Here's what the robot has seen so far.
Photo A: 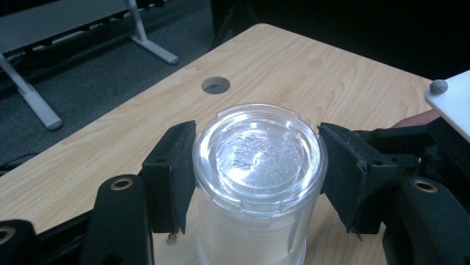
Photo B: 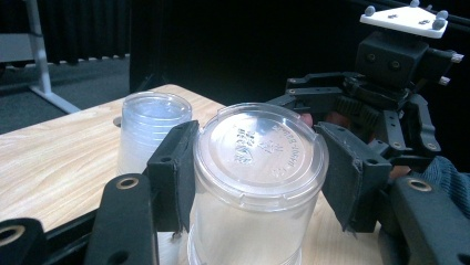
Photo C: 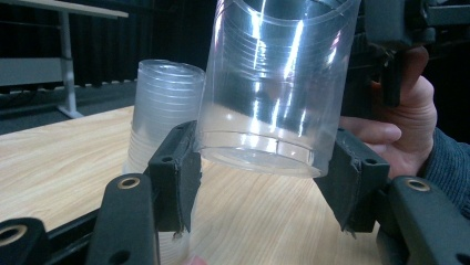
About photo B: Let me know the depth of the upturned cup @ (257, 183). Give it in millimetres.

81

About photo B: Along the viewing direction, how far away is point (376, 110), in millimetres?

194

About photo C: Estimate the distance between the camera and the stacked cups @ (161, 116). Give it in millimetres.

176

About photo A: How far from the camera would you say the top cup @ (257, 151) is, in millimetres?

93

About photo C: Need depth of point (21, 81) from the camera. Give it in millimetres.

1366

